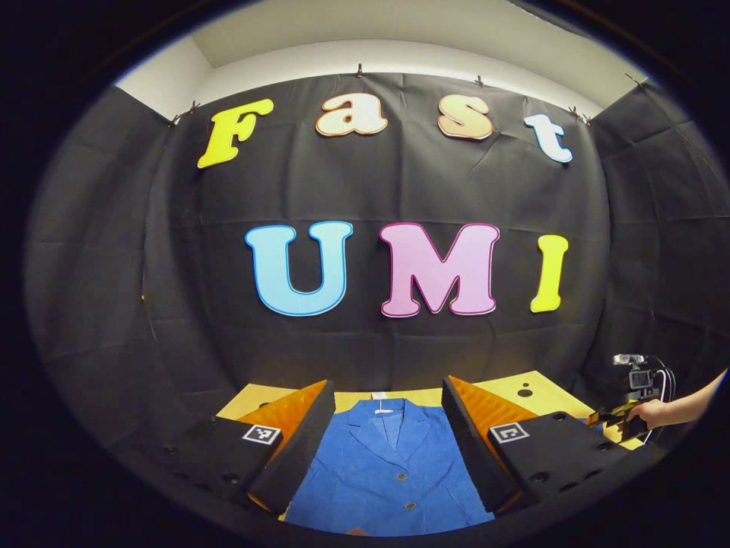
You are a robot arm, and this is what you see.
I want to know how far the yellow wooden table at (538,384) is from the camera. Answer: The camera is 60.2 centimeters from the yellow wooden table at (538,384).
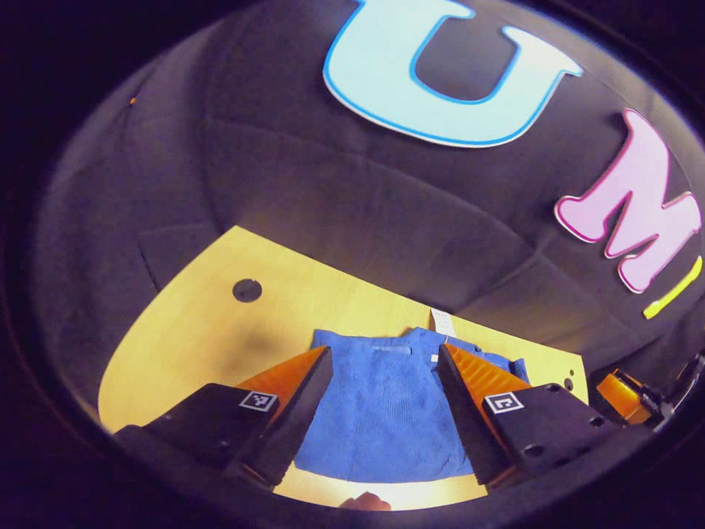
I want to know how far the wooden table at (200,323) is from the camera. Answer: The camera is 33.8 centimeters from the wooden table at (200,323).
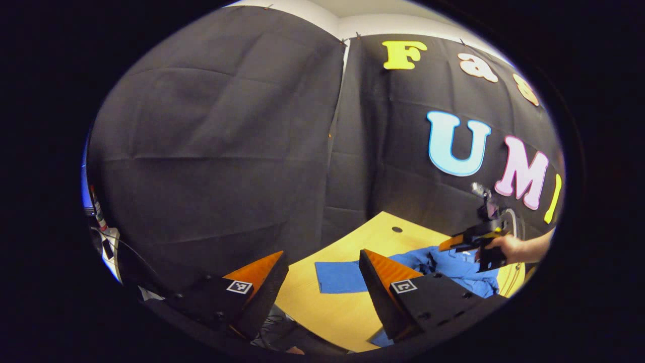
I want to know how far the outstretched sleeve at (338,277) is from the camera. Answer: The camera is 35.7 centimeters from the outstretched sleeve at (338,277).
